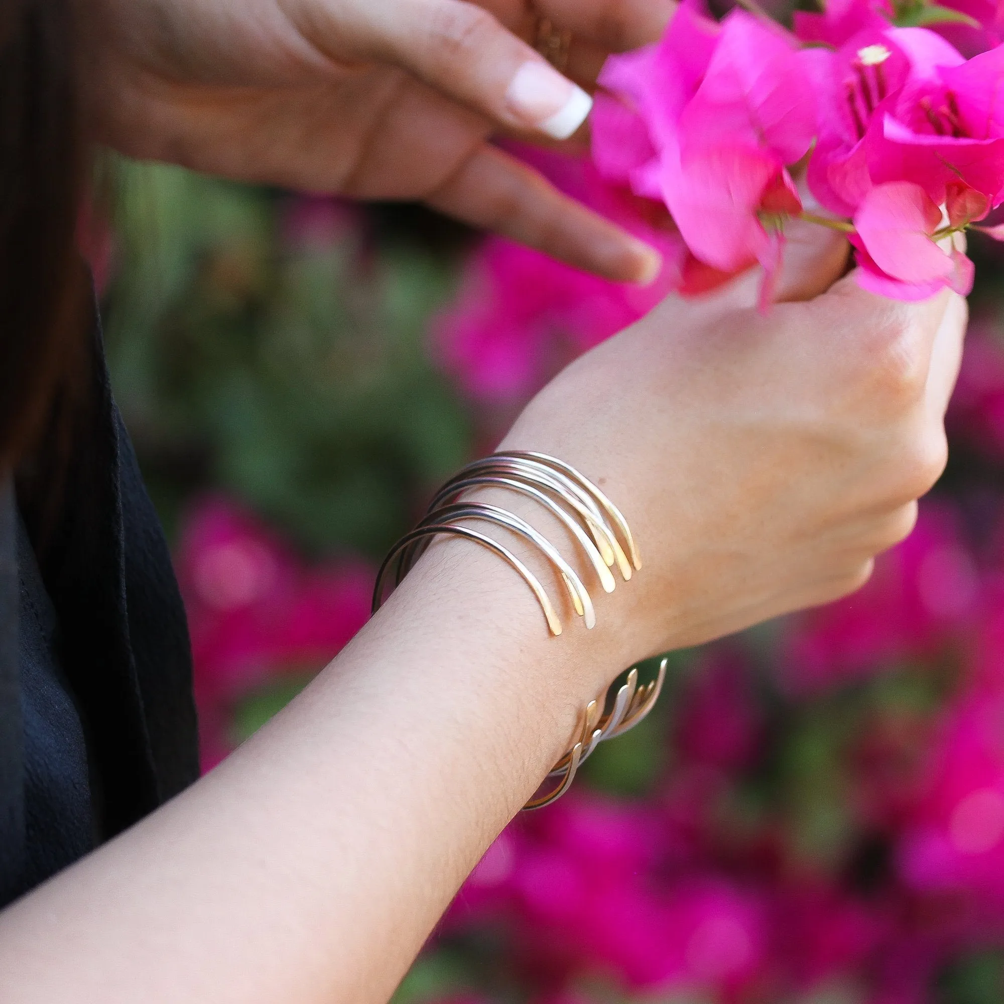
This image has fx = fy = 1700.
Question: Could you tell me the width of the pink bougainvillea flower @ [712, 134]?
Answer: 4.3 cm

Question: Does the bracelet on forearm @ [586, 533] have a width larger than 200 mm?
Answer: No

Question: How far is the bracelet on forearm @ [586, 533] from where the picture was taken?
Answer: 33.9 cm

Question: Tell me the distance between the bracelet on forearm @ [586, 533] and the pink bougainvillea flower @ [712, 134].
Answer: 8.1 cm

